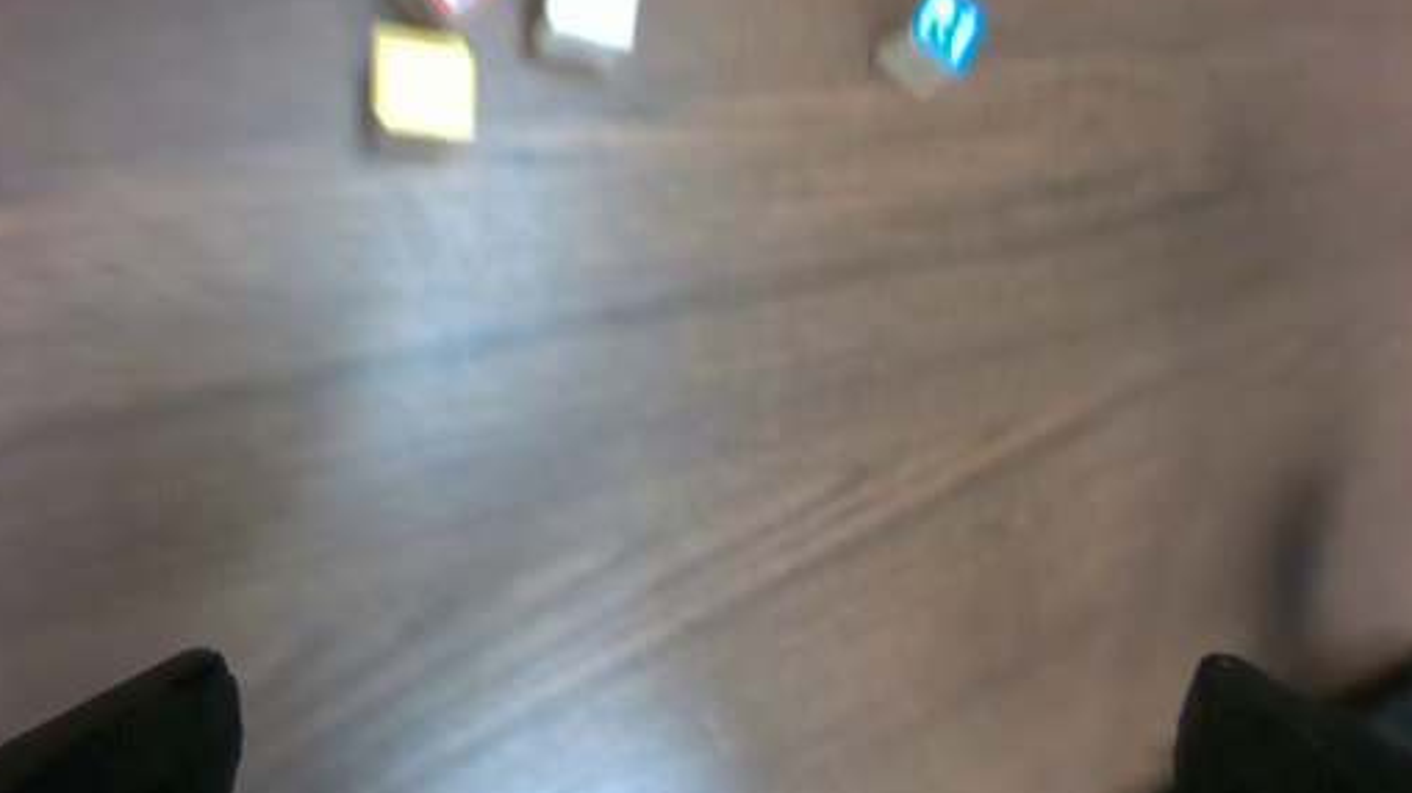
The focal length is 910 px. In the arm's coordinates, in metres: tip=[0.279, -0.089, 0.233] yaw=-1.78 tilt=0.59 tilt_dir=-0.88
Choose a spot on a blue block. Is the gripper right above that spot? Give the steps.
Blue block: pixel (952, 18)
Where the gripper would land: (426, 471)
Gap right in the image: about 0.205 m
Gap up in the image: about 0.185 m
Image right, in the arm's axes = (cos(yaw), sin(yaw)) = (cos(-1.78), sin(-1.78)) = (-0.208, -0.978)
Image up, in the arm's axes = (-sin(yaw), cos(yaw)) = (0.978, -0.208)
Move = gap right * image right + gap up * image up = 0.205 * (-0.208, -0.978) + 0.185 * (0.978, -0.208) = (0.138, -0.239) m
New position = tip + move = (0.279, -0.089) + (0.138, -0.239) = (0.417, -0.328) m
Length of the move = sqrt(0.138^2 + (-0.239)^2) = 0.276 m
Lined up (within 0.02 m)? 0.276 >= 0.02, so no
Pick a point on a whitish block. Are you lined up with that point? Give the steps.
Whitish block: pixel (583, 34)
Where the gripper would land: (426, 471)
Gap right in the image: about 0.049 m
Gap up in the image: about 0.155 m
Image right, in the arm's axes = (cos(yaw), sin(yaw)) = (cos(-1.78), sin(-1.78)) = (-0.208, -0.978)
Image up, in the arm's axes = (-sin(yaw), cos(yaw)) = (0.978, -0.208)
Move = gap right * image right + gap up * image up = 0.049 * (-0.208, -0.978) + 0.155 * (0.978, -0.208) = (0.141, -0.080) m
New position = tip + move = (0.279, -0.089) + (0.141, -0.080) = (0.420, -0.169) m
Length of the move = sqrt(0.141^2 + (-0.080)^2) = 0.162 m
Lined up (within 0.02 m)? 0.162 >= 0.02, so no
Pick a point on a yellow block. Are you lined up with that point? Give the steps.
Yellow block: pixel (423, 59)
Where the gripper would land: (426, 471)
Gap right in the image: about -0.006 m
Gap up in the image: about 0.138 m
Image right, in the arm's axes = (cos(yaw), sin(yaw)) = (cos(-1.78), sin(-1.78)) = (-0.208, -0.978)
Image up, in the arm's axes = (-sin(yaw), cos(yaw)) = (0.978, -0.208)
Move = gap right * image right + gap up * image up = -0.006 * (-0.208, -0.978) + 0.138 * (0.978, -0.208) = (0.136, -0.023) m
New position = tip + move = (0.279, -0.089) + (0.136, -0.023) = (0.415, -0.112) m
Length of the move = sqrt(0.136^2 + (-0.023)^2) = 0.138 m
Lined up (within 0.02 m)? 0.138 >= 0.02, so no
